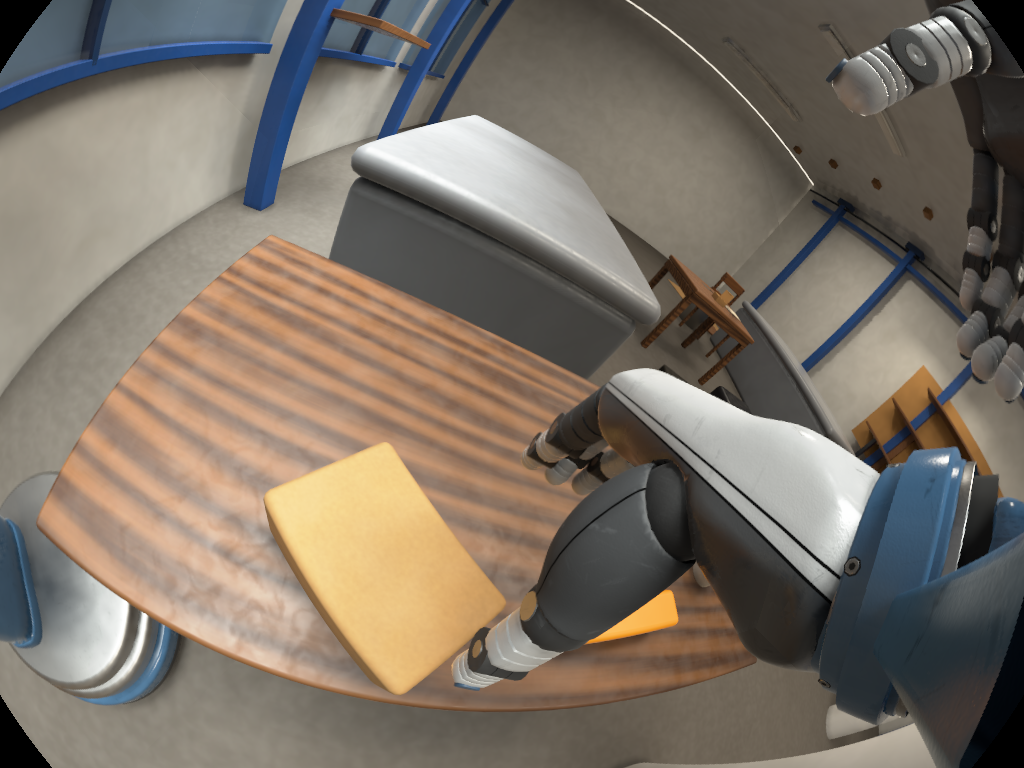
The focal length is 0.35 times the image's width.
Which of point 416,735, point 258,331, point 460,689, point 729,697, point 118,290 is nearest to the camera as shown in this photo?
point 460,689

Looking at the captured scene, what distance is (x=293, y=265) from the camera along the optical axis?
0.541 meters

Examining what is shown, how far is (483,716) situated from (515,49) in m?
9.030

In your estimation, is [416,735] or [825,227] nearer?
[416,735]

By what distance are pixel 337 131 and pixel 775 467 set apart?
154.55 inches

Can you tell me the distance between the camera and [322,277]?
56.3cm

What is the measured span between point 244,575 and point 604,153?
868.7 cm

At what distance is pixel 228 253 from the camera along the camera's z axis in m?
1.376

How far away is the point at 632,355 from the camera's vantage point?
298.2 cm

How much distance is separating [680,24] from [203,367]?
337.15 inches

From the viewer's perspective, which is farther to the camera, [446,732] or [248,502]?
[446,732]

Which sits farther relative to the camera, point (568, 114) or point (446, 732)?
point (568, 114)

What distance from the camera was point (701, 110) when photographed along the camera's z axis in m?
5.646

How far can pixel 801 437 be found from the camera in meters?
0.066

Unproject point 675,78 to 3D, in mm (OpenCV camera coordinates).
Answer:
(3522, -6581, 5232)

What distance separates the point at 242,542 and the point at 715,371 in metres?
3.969

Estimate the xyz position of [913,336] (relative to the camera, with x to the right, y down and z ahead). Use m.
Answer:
(7.013, -0.830, 3.423)

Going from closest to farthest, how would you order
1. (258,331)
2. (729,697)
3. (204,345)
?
(204,345) < (258,331) < (729,697)

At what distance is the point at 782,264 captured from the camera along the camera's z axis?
22.413ft

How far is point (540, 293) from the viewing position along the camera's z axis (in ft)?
4.264

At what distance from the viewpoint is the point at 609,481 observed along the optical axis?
0.109 m

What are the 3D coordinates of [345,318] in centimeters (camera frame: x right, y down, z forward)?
(-26.9, -10.6, 53.5)

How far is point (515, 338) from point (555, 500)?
991 mm
